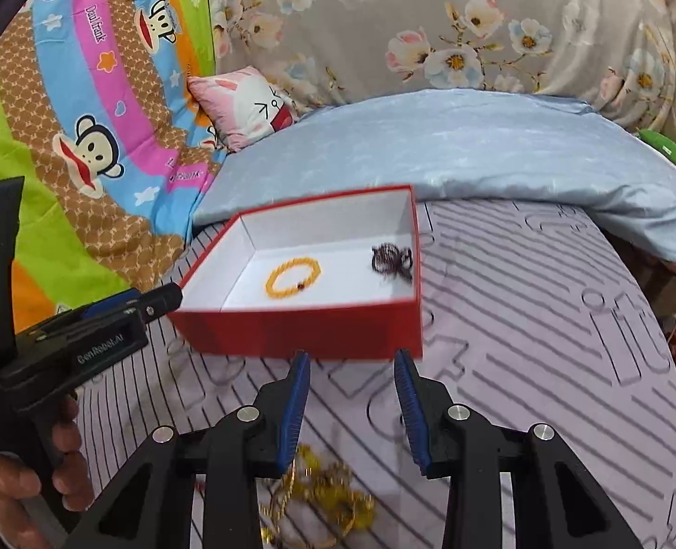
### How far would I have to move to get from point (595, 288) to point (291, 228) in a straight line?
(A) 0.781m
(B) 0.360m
(B) 0.360m

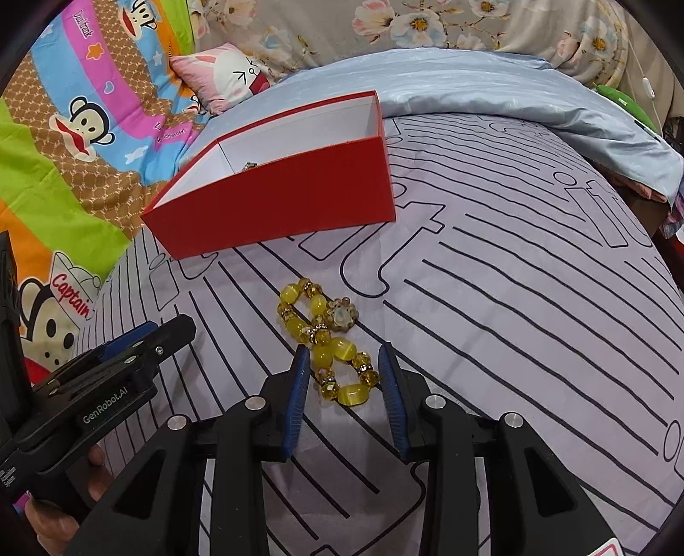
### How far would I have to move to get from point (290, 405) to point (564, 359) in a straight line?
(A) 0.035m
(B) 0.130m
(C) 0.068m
(B) 0.130m

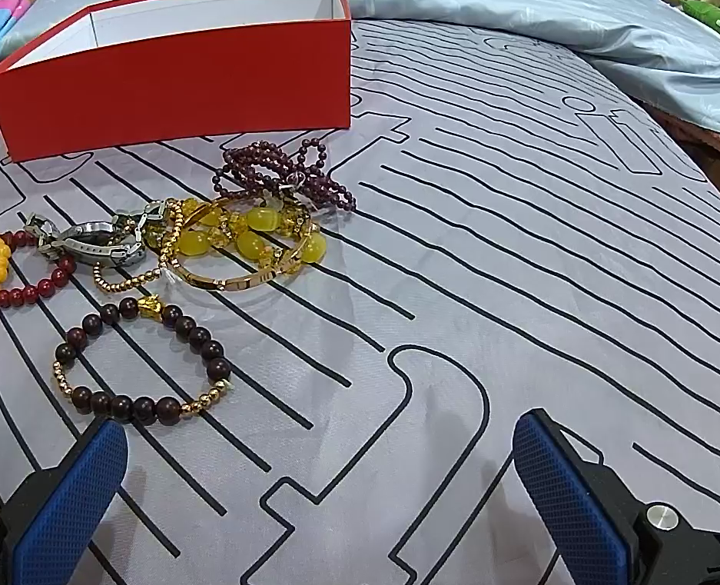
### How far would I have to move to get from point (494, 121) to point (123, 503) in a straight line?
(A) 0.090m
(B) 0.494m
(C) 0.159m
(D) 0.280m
(D) 0.280m

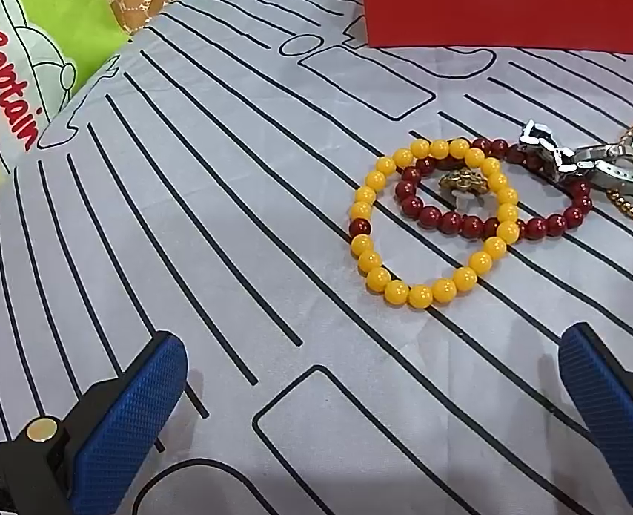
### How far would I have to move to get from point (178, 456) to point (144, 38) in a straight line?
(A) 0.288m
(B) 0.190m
(A) 0.288m

